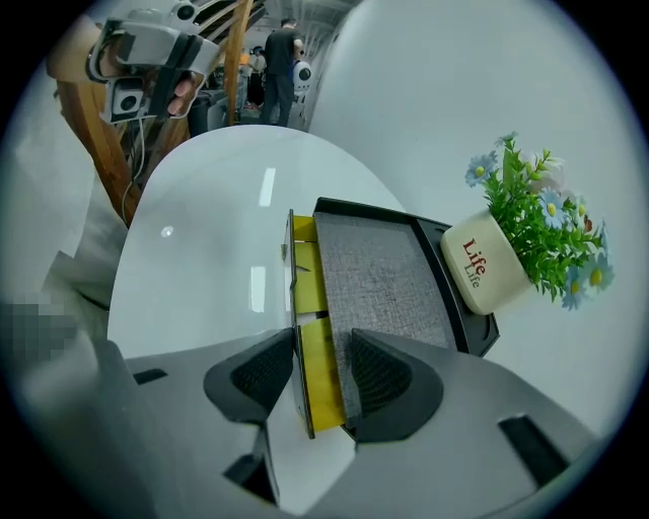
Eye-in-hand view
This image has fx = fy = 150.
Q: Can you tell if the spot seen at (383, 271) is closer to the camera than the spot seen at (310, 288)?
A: No.
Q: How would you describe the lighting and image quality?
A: The scene is brightly lit and fairly clear, with strong fisheye distortion and dark corners.
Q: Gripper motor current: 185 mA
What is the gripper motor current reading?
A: 185 mA
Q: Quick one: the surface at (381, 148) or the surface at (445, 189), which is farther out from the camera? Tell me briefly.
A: The surface at (381, 148) is farther.
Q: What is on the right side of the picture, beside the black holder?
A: A cream pot of artificial-looking flowers
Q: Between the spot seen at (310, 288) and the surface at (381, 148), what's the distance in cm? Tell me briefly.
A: Somewhere around 59.6 cm.
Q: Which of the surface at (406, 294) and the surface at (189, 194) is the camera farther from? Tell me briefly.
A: The more distant is the surface at (189, 194).
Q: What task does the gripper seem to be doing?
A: It seems to be gripping or moving a flat grey and yellow item at a black holder on a white table.
